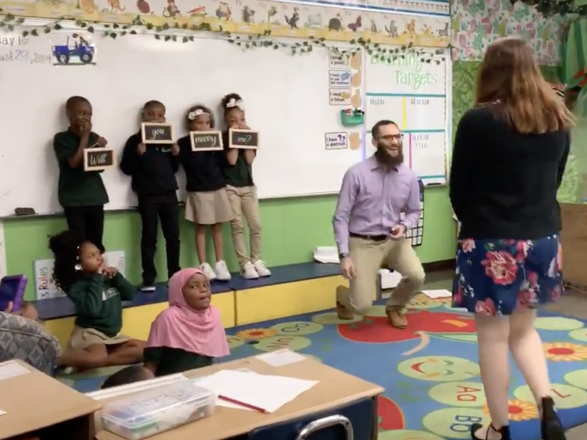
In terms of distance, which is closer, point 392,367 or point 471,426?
point 471,426

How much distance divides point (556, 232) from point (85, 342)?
231 centimetres

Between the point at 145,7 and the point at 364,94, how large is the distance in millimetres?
1710

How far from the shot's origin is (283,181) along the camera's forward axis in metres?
5.11

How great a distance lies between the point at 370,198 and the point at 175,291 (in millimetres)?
1499

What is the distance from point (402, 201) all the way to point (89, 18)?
206 cm

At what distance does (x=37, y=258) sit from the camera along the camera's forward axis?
427cm

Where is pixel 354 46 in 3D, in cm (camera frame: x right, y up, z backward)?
(44, 126, -532)

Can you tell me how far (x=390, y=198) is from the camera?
409 centimetres

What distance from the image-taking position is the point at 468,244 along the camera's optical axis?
237cm

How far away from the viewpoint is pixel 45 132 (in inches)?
166

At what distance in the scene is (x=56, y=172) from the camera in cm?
427

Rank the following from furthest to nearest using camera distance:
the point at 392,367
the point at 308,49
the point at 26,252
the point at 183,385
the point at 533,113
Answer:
the point at 308,49 → the point at 26,252 → the point at 392,367 → the point at 533,113 → the point at 183,385

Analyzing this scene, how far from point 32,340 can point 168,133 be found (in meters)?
2.60

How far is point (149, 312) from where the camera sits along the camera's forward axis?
4125 millimetres

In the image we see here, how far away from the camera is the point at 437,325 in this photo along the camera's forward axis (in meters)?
4.24

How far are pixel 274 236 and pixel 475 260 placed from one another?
112 inches

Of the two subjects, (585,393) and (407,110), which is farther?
(407,110)

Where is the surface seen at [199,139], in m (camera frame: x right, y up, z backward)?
(-0.57, 0.49, -4.57)

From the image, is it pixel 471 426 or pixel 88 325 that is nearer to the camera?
pixel 471 426

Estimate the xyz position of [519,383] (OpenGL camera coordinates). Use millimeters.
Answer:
(1007, -732, -3238)

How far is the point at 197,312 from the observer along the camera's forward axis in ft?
9.55

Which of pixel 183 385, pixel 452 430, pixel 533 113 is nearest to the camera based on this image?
pixel 183 385
